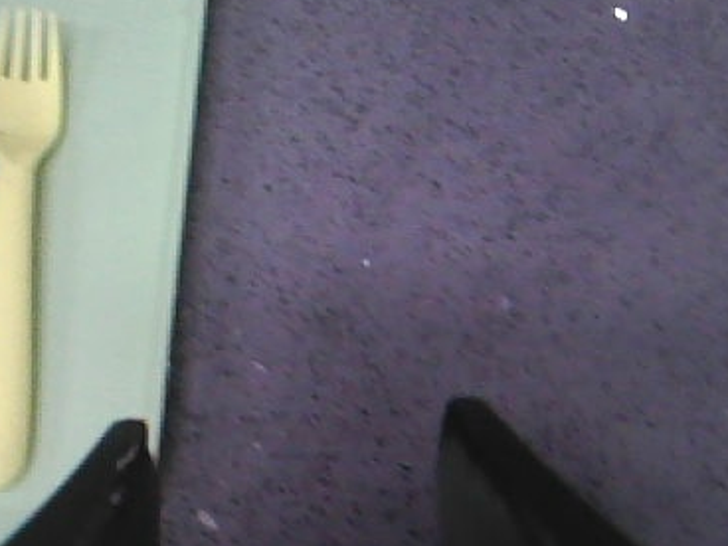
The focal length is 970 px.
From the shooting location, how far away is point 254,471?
29.4 cm

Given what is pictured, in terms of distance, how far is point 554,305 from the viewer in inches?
13.13

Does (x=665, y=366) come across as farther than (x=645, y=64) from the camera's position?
No

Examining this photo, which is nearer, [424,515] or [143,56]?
[424,515]

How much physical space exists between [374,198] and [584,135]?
0.084 meters

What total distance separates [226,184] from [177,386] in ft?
0.233

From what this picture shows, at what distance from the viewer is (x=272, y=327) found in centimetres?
31.1

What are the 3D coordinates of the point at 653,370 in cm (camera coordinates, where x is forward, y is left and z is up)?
(33.2, -9.5, -3.2)

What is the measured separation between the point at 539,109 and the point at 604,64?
35 mm

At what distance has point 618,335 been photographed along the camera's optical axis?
0.334m

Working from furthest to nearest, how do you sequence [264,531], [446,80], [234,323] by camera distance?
[446,80] > [234,323] > [264,531]

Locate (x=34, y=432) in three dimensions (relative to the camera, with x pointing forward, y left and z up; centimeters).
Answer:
(28.3, 9.7, -4.7)

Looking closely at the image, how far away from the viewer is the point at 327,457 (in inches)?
11.80

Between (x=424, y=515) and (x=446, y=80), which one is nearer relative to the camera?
(x=424, y=515)

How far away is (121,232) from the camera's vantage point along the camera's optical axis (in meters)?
0.308

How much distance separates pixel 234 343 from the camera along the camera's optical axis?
0.306 m

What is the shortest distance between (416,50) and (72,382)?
0.566 ft

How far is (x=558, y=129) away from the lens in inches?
14.16

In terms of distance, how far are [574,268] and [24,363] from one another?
0.601 feet

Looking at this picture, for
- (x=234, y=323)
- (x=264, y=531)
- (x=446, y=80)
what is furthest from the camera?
(x=446, y=80)

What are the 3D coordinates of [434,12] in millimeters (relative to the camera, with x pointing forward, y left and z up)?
(367, -27, 99)

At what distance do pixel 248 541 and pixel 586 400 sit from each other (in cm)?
11.7

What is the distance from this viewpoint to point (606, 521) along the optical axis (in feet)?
0.299
